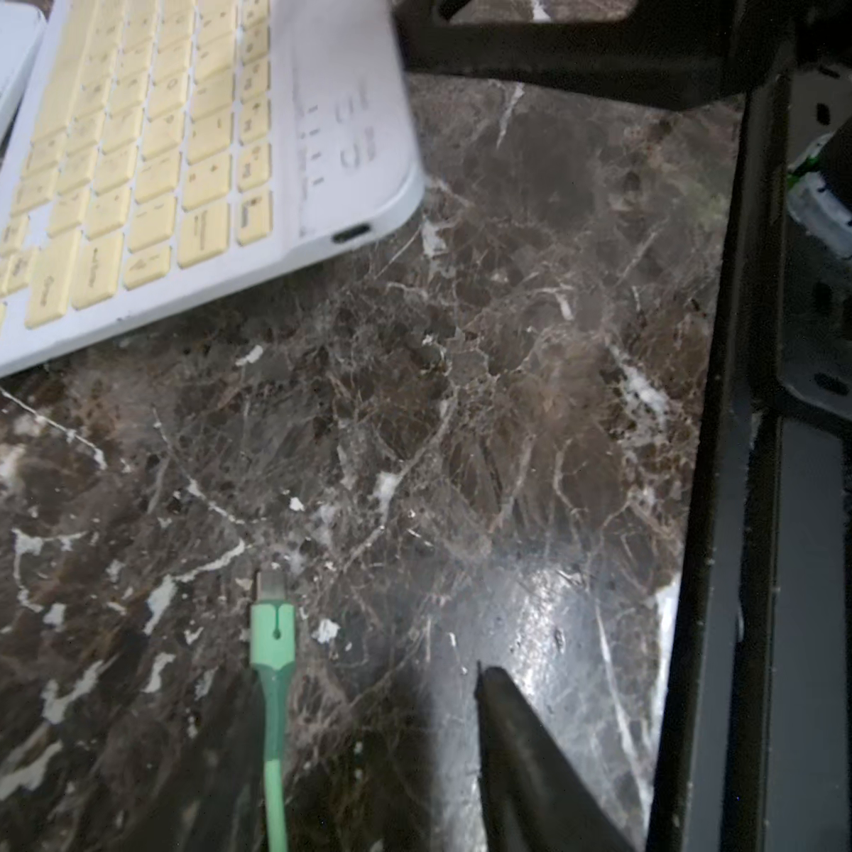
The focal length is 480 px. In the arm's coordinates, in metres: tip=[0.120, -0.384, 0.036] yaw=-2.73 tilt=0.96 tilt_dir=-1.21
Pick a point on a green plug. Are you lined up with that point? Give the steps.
Green plug: at (272, 613)
Spot straight below the gripper: (361, 694)
Error right in the picture: about -0.023 m
Error up in the picture: about 0.017 m
Picture right, in the arm's axes = (cos(yaw), sin(yaw)) = (cos(-2.73), sin(-2.73)) = (-0.916, -0.400)
Picture up, in the arm's axes = (-sin(yaw), cos(yaw)) = (0.400, -0.916)
Move = error right * picture right + error up * picture up = -0.023 * (-0.916, -0.400) + 0.017 * (0.400, -0.916) = (0.028, -0.006) m
Target = tip + move = (0.120, -0.384) + (0.028, -0.006) = (0.148, -0.390) m
Distance to move = sqrt(0.028^2 + (-0.006)^2) = 0.029 m
Lined up (within 0.02 m)? 0.029 >= 0.02, so no
